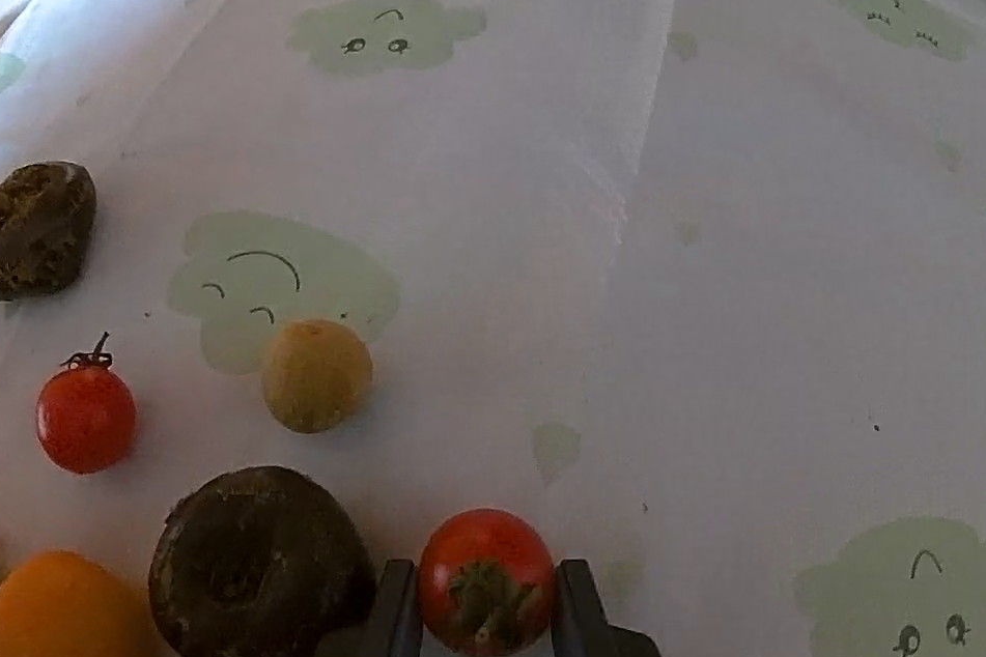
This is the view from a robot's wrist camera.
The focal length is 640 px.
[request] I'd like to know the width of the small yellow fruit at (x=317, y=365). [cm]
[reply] roughly 2.4 cm
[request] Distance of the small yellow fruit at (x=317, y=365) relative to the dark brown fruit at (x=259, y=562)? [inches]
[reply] roughly 1.6 in
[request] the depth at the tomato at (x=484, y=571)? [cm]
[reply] roughly 10.2 cm
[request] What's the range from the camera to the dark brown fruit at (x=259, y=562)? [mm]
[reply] roughly 108 mm
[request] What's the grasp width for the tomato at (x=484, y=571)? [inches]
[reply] roughly 0.9 in
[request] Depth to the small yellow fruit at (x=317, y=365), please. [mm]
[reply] roughly 125 mm
